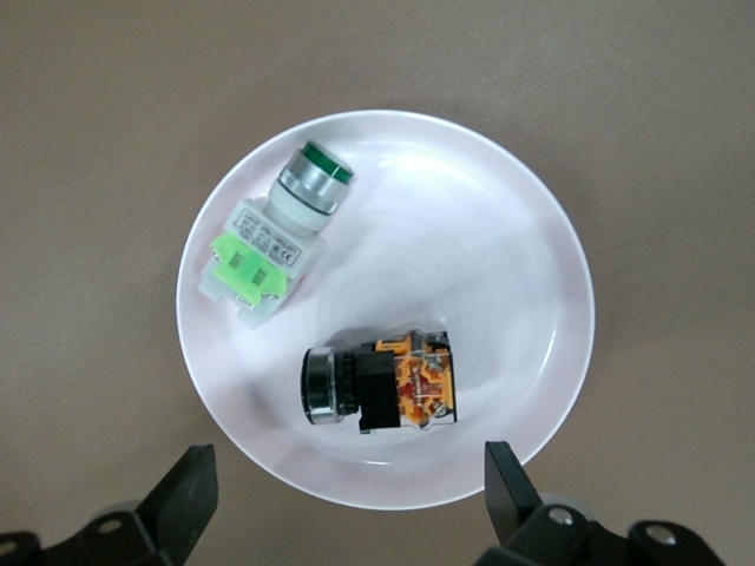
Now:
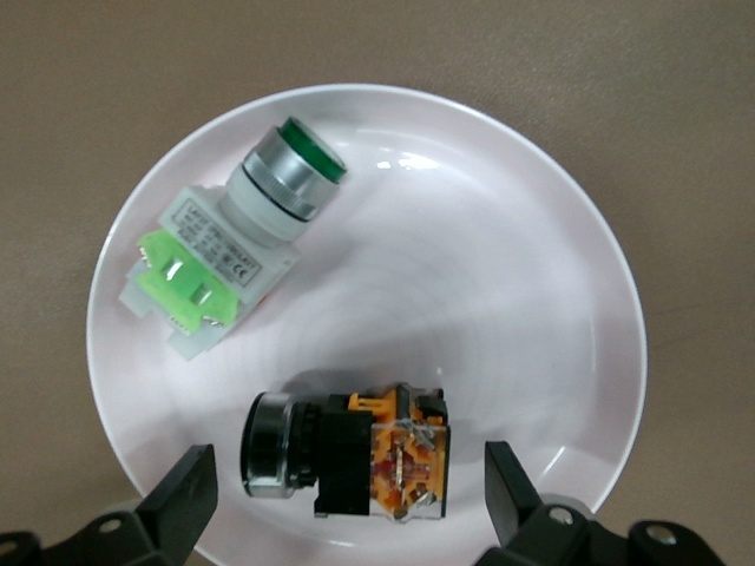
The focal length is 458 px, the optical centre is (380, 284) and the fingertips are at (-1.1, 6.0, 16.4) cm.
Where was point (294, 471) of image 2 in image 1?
[341, 401]
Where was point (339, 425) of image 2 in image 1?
[370, 362]
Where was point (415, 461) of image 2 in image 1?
[430, 382]
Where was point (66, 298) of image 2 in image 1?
[153, 298]
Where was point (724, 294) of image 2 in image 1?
[653, 231]
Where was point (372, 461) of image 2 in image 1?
[397, 385]
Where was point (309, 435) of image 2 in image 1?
[349, 373]
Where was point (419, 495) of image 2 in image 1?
[436, 408]
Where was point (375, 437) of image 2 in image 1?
[397, 366]
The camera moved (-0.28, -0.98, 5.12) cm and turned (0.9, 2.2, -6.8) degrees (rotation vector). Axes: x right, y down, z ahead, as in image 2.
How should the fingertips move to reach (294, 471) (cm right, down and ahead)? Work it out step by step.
In image 1: (341, 401)
Lens distortion: small
With the camera's turn undone = (341, 401) rotated by (-0.9, -2.2, 6.8) degrees = (309, 403)
Parallax in y = 403 − 471 = -68 px
Pixels from centre = 403 − 284 = 119 px
Depth = (focal length × move down − pixels from centre × move ahead) / parallax = (458 × (-0.98) − 119 × 5.12) / (-68) = (-448.84 − 609.28) / (-68) = -1058.12 / (-68) = 15.6 cm
Right of the camera = (x − centre x) × depth / focal length = (294 − 380) × 15.6 / 458 = -2.9 cm
Down from the camera = (y − centre y) × depth / focal length = (471 − 284) × 15.6 / 458 = 6.4 cm
From the fingertips = (right, down, depth) − fingertips = (-2.9, 6.4, 15.6) − (-1.1, 6.0, 16.4) = (-1.8, 0.4, -0.8) cm
If I closed now, would that point be between the fingertips? yes
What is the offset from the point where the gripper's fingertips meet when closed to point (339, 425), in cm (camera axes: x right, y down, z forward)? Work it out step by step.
In image 1: (370, 362)
Lens distortion: small
With the camera's turn undone = (370, 362) rotated by (-0.9, -2.2, 6.8) degrees = (343, 367)
Parallax in y = 367 − 425 = -58 px
Pixels from centre = 367 − 284 = 83 px
Depth = (focal length × move down − pixels from centre × move ahead) / parallax = (458 × (-0.98) − 83 × 5.12) / (-58) = (-448.84 − 424.96) / (-58) = -873.8 / (-58) = 15.1 cm
Right of the camera = (x − centre x) × depth / focal length = (339 − 380) × 15.1 / 458 = -1.4 cm
Down from the camera = (y − centre y) × depth / focal length = (425 − 284) × 15.1 / 458 = 4.6 cm
From the fingertips = (right, down, depth) − fingertips = (-1.4, 4.6, 15.1) − (-1.1, 6.0, 16.4) = (-0.3, -1.4, -1.3) cm
If I closed now, would that point be between the fingertips? maybe
